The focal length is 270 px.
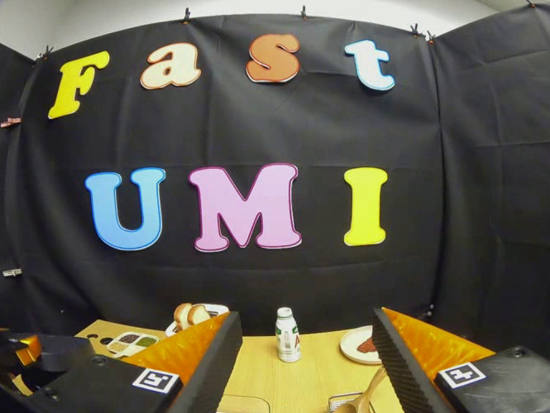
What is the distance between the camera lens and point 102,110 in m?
0.778

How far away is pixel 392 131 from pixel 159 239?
0.972 meters

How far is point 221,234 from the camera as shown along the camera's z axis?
872 mm

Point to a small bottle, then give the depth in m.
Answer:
(288, 334), 0.607 m

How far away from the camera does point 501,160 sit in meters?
0.703

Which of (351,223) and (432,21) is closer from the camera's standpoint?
(351,223)

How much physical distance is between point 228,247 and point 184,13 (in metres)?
1.168

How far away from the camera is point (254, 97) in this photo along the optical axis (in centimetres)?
87.7

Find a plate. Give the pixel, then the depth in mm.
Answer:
[350, 345], 653 mm

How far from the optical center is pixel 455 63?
0.860m

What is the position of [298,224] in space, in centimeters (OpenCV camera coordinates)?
(7.7, 6.9, 88.9)

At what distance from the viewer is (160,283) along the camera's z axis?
86.3 cm

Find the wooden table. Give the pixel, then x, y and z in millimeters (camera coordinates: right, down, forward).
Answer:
(310, 388), at (69, 497, 495)

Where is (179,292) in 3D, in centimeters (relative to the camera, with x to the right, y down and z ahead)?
(-34.8, 34.8, 86.9)

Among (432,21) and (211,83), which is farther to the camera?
(432,21)

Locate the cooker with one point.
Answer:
[62,351]

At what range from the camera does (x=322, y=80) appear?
2.972 feet

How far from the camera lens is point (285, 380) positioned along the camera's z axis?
1.774 ft

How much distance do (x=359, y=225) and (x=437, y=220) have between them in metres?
0.356

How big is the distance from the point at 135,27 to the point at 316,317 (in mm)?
1517

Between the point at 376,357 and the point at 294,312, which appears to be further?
the point at 294,312
